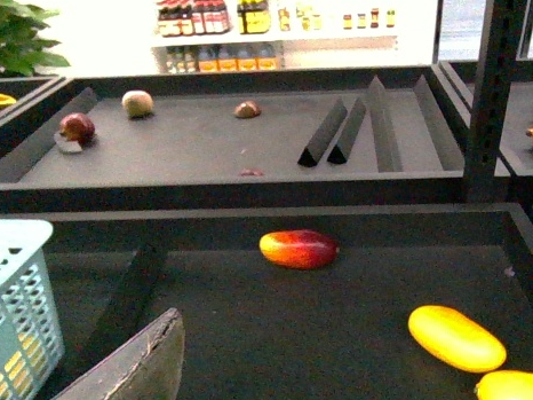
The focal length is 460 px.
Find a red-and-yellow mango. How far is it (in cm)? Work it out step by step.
Pixel: (296, 249)
Edge pixels: (260, 249), (337, 249)
Apparent size = 337 − 260 = 77 px
Real size ≈ 13.0 cm
Depth = focal length × real size ÷ apparent size = 460 × 13.0 ÷ 77 = 77.7 cm
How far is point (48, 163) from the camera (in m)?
1.10
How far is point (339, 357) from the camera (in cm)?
60.1
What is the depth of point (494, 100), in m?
0.72
